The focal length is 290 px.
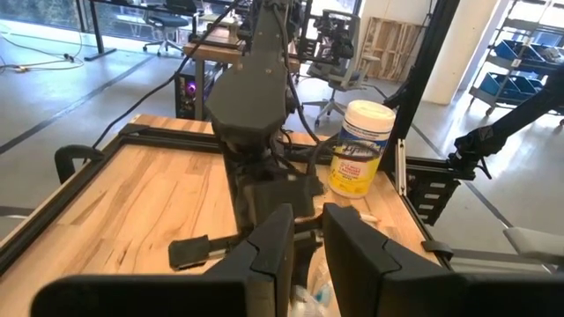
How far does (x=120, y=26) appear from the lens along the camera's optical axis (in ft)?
14.659

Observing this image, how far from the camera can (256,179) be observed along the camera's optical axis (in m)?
0.263

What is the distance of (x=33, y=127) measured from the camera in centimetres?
238.7

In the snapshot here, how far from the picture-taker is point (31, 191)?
1.748 m

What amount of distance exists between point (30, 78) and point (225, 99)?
13.843ft

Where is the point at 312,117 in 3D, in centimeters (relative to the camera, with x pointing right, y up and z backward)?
(33.5, 51.2, -335.8)

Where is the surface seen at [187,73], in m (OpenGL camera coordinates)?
(-0.851, 0.773, -2.507)

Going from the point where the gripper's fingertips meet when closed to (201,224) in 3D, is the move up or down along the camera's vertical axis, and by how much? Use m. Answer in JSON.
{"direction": "down", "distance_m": 0.103}

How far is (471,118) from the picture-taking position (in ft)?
14.188

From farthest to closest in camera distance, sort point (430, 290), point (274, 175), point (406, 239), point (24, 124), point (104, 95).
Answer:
1. point (104, 95)
2. point (24, 124)
3. point (406, 239)
4. point (274, 175)
5. point (430, 290)

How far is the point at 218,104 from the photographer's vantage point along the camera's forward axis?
219mm

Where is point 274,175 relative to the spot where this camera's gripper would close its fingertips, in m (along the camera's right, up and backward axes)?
(-0.019, 0.005, -0.158)

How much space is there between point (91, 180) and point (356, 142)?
22.74 inches

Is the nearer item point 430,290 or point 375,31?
point 430,290

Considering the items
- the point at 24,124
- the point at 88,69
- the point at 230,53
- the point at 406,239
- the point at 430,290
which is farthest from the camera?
the point at 88,69

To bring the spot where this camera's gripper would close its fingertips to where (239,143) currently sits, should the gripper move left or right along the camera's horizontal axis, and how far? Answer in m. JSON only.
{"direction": "left", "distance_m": 0.047}

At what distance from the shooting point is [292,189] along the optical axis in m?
0.224

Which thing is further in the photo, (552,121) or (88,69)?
(552,121)

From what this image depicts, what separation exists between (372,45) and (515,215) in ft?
12.025

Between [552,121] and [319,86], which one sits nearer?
[319,86]

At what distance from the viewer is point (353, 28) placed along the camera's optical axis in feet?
8.099

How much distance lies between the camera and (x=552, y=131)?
171.90 inches

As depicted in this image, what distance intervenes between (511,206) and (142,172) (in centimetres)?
289.2

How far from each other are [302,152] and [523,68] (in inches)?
193.35

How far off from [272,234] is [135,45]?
5.476m

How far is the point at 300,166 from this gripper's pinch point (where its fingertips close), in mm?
675

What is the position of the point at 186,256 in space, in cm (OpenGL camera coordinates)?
(-7.9, -7.8, -23.1)
